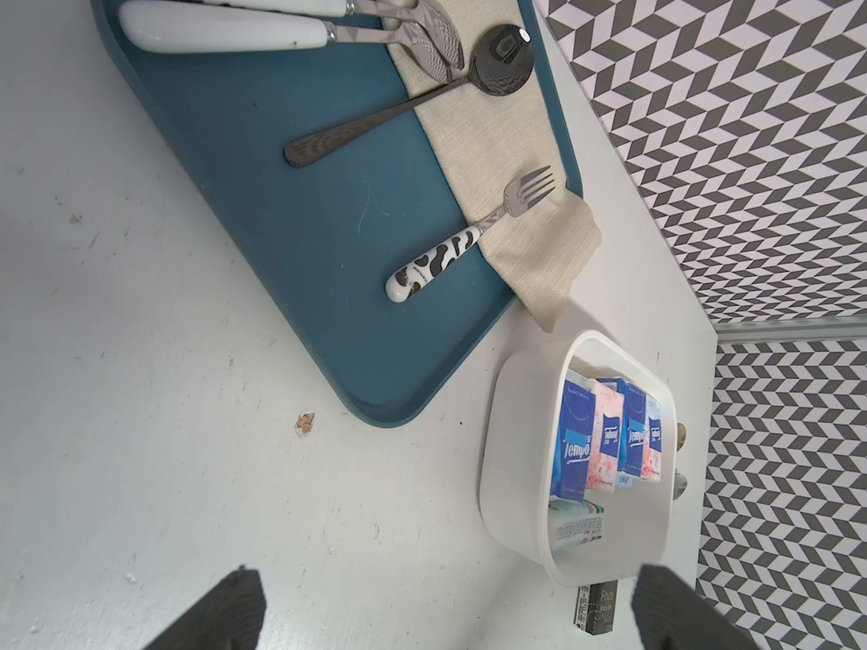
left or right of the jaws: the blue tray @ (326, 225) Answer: left
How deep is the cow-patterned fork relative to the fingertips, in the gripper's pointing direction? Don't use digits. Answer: twenty-eight centimetres
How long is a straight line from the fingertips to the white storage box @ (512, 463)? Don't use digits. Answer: nineteen centimetres
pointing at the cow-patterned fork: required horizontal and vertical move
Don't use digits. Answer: nine centimetres right; five centimetres up
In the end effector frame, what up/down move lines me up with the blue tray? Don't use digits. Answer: four centimetres up
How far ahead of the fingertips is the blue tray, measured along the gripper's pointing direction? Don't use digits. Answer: sixteen centimetres
